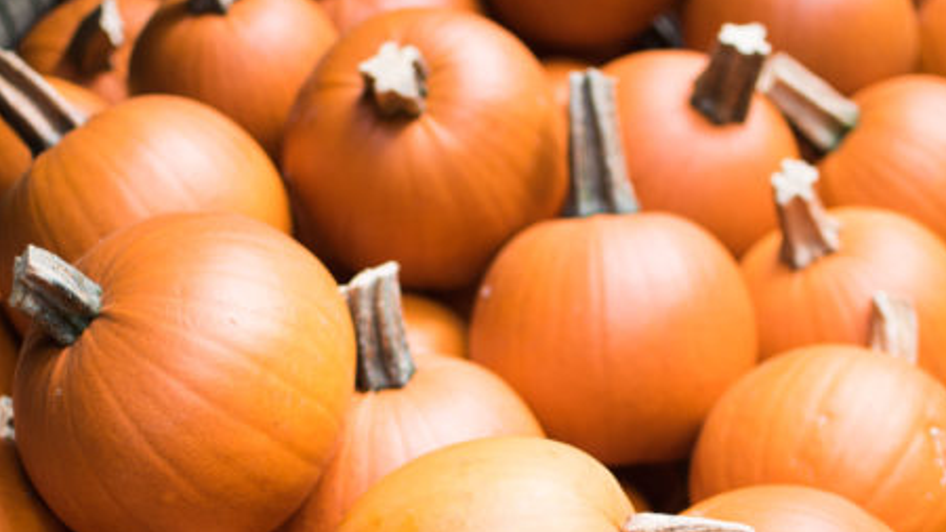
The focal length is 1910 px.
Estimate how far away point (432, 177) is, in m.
1.173
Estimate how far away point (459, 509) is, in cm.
91.2
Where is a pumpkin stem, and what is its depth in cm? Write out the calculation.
Pixel: (595, 150)
Edge pixels: (587, 68), (602, 215)
Size in pixels = √((602 - 587)² + (215 - 68)²) = 148 px
True size ≈ 9.1 cm
Depth = focal length × true size / size in pixels = 1910 × 9.1 / 148 = 117.4 cm
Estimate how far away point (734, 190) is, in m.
1.287
